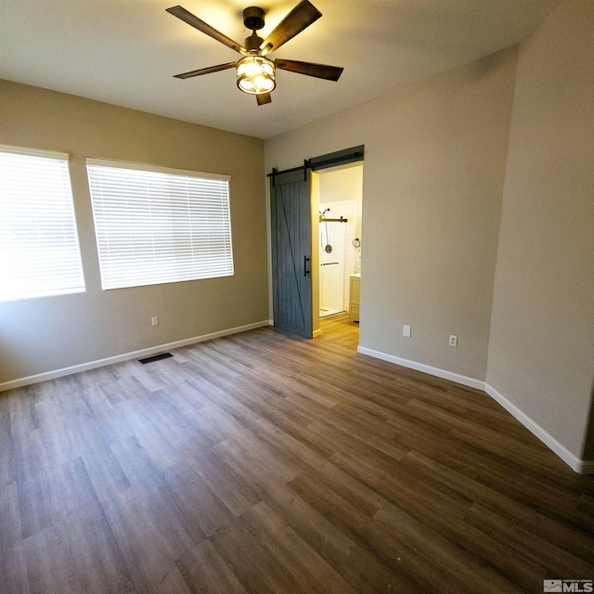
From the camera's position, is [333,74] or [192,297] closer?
[333,74]

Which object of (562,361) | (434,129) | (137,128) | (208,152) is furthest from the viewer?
(208,152)

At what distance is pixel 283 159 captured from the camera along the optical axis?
4410 millimetres

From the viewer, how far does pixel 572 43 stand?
6.06ft

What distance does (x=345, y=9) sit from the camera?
1.93 metres

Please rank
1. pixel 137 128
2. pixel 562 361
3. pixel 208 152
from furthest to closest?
1. pixel 208 152
2. pixel 137 128
3. pixel 562 361

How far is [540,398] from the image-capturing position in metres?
2.15

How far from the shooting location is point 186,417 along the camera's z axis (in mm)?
2467

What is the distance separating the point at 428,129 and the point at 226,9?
1.96 metres

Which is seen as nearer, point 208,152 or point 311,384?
point 311,384

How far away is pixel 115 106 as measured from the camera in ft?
10.9

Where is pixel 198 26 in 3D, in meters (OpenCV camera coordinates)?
(-0.54, -1.49, 1.64)

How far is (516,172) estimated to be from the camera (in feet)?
7.66

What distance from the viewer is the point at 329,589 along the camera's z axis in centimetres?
122

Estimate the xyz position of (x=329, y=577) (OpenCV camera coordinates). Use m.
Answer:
(0.14, 1.19, 1.27)

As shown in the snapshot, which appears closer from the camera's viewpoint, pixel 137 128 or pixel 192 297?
pixel 137 128

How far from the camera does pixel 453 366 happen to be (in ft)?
9.81

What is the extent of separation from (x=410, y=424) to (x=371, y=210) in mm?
2268

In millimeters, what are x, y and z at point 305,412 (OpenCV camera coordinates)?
(74, 964, 2492)

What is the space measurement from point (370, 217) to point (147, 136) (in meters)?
2.82

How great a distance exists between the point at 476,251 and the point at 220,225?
3280mm

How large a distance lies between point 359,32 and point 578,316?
2.41m

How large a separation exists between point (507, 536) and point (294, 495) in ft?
3.46
